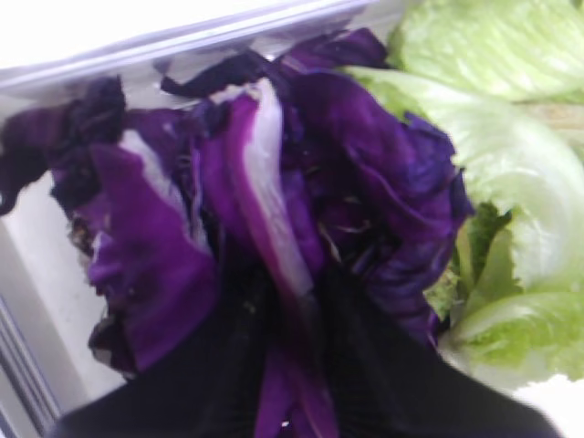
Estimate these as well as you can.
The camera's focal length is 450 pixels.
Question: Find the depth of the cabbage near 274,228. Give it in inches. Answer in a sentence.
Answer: The depth of the cabbage near 274,228 is 3.9 inches.

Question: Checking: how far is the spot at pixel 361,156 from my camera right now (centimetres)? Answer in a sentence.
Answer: The camera is separated from the spot at pixel 361,156 by 9.9 centimetres.

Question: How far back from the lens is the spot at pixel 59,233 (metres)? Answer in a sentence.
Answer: The spot at pixel 59,233 is at a depth of 0.132 metres.

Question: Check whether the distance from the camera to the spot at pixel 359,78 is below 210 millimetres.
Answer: yes

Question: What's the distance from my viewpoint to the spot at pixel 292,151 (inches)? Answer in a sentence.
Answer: The spot at pixel 292,151 is at a depth of 4.6 inches.

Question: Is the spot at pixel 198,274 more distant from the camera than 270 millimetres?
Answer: no

